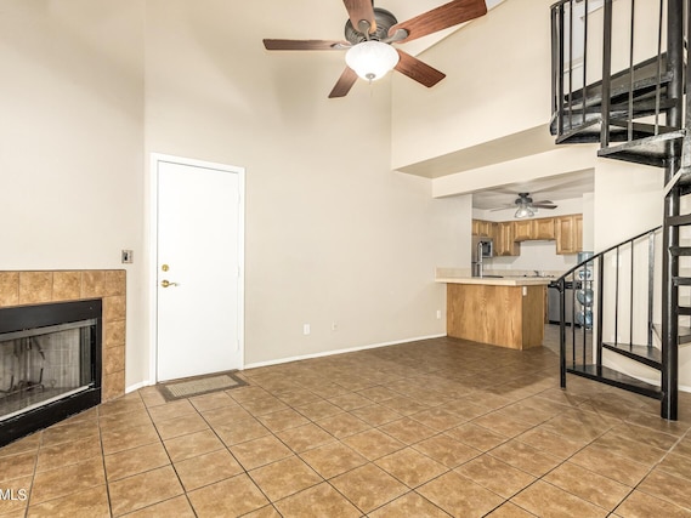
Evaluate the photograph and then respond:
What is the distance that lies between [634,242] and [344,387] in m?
3.07

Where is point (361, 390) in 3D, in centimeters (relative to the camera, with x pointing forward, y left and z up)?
(323, -14, -116)

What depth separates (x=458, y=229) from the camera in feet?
19.9

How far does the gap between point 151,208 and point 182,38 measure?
1.66 m

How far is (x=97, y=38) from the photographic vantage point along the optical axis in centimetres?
280

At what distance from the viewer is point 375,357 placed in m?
4.39

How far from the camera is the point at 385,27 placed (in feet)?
8.56

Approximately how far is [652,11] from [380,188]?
3036mm

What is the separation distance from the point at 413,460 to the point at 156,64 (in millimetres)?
3787

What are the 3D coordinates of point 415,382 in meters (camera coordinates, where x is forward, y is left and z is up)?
(3.45, -0.66, -1.16)

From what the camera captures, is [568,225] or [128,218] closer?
[128,218]

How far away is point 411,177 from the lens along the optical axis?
541 centimetres

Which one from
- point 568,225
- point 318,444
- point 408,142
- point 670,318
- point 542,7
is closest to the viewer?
point 318,444

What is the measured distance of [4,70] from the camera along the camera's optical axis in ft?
7.25

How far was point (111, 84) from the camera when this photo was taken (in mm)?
2891

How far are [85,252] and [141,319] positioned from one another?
2.56ft

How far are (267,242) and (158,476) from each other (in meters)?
2.50

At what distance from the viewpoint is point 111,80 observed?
2.89m

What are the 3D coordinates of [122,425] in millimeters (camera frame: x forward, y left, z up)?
(2446, 1544, -1148)

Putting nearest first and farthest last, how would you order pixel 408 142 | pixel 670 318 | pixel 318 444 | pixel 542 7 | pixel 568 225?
1. pixel 318 444
2. pixel 670 318
3. pixel 542 7
4. pixel 408 142
5. pixel 568 225

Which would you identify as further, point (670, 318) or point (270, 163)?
point (270, 163)

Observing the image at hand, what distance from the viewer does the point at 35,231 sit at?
2.39m

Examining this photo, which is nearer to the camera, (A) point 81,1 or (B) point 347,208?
(A) point 81,1
